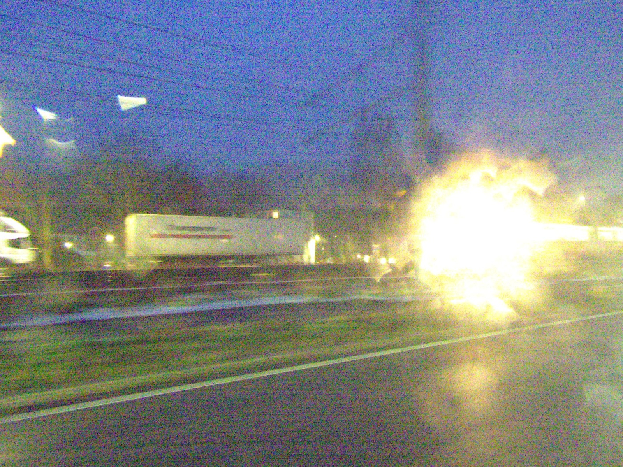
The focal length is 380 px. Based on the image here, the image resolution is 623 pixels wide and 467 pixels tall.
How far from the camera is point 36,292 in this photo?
7.51 meters

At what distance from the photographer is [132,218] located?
26.2 m

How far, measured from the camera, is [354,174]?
50.1 meters

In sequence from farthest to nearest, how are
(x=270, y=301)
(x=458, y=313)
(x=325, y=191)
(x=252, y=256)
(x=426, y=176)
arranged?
1. (x=325, y=191)
2. (x=252, y=256)
3. (x=426, y=176)
4. (x=270, y=301)
5. (x=458, y=313)

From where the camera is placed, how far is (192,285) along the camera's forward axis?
907 cm

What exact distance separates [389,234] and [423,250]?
1194 inches

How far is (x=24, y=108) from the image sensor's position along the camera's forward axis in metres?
5.22

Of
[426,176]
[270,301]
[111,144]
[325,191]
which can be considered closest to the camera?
[270,301]

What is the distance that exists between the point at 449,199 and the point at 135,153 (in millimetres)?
40282

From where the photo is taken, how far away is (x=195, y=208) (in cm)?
2839

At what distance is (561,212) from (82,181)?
37354 millimetres

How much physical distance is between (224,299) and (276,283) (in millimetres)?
2361

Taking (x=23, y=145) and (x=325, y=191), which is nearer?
(x=23, y=145)

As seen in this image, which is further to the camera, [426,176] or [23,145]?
[426,176]

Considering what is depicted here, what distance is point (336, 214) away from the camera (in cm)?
4496

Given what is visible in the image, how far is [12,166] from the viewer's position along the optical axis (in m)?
5.19

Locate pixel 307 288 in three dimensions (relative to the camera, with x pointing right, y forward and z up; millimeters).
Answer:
(-101, 9516, -1325)

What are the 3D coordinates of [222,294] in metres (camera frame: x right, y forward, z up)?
(-2.01, 8.67, -1.32)

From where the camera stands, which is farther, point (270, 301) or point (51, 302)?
point (270, 301)

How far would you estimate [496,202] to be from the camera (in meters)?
23.5

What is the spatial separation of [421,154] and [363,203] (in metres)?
39.3

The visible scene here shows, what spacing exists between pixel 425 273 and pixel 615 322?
17.4 ft

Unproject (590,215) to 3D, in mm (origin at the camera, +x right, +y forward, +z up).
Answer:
(20841, 28603, 1267)
